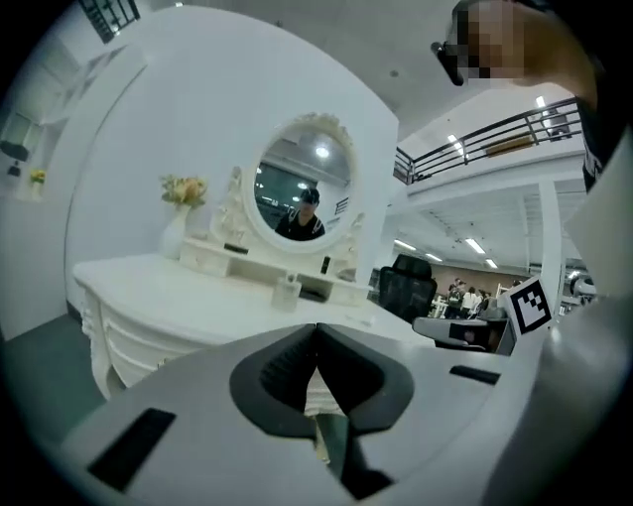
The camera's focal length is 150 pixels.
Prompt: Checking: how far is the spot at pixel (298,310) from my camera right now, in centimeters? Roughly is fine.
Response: 42 cm.

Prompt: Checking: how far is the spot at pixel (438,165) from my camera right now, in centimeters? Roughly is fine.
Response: 258 cm.

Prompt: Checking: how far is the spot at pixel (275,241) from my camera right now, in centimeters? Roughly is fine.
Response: 62 cm.

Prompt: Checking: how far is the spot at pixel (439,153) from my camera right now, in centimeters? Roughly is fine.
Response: 266 cm.

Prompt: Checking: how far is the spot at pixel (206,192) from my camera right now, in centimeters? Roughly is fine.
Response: 53 cm.

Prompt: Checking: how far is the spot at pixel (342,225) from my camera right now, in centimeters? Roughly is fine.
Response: 70 cm.

